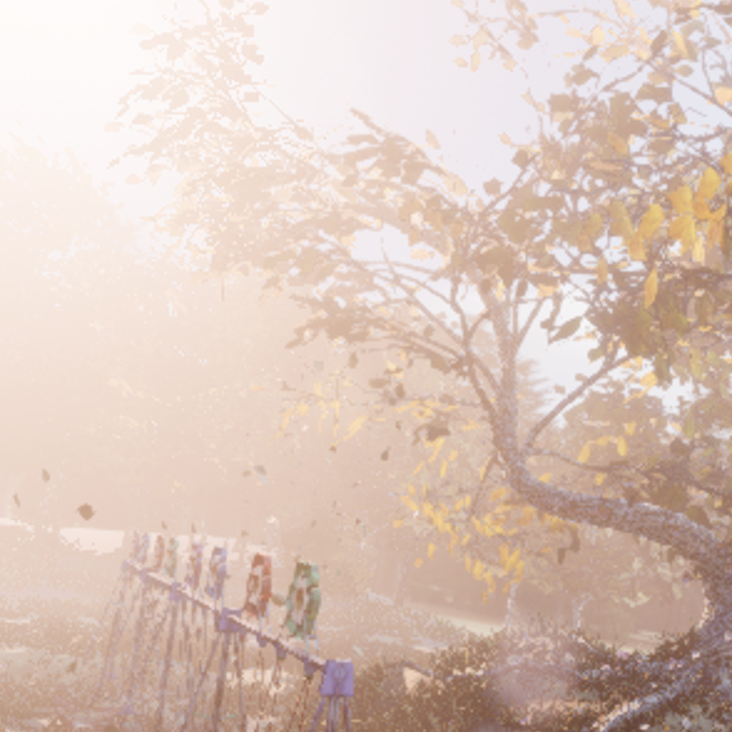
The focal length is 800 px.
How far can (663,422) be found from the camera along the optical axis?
1801 inches

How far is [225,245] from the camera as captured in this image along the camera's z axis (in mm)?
34284

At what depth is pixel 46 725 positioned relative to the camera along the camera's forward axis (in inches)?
1103

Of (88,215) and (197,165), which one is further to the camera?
(88,215)

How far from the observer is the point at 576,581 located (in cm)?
5331

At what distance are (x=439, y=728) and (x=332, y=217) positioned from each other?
16360 mm

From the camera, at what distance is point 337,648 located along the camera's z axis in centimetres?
4890

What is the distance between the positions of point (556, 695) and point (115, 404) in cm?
6401

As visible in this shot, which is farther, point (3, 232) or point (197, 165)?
point (3, 232)

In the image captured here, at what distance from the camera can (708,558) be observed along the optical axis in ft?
76.2

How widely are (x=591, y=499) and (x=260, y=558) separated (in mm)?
14366

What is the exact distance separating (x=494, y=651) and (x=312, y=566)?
18.8 m

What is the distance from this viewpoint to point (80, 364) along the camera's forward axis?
75.9 m

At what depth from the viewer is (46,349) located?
7700 centimetres

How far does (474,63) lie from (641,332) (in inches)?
513

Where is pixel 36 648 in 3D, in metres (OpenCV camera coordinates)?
(-15.99, 13.95, 38.23)

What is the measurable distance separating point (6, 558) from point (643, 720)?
68289mm

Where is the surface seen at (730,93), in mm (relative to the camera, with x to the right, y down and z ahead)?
(11914, -8537, 27013)

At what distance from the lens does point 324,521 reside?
57.1m

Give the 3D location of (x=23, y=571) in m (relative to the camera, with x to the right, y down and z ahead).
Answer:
(-30.35, 18.78, 71.39)
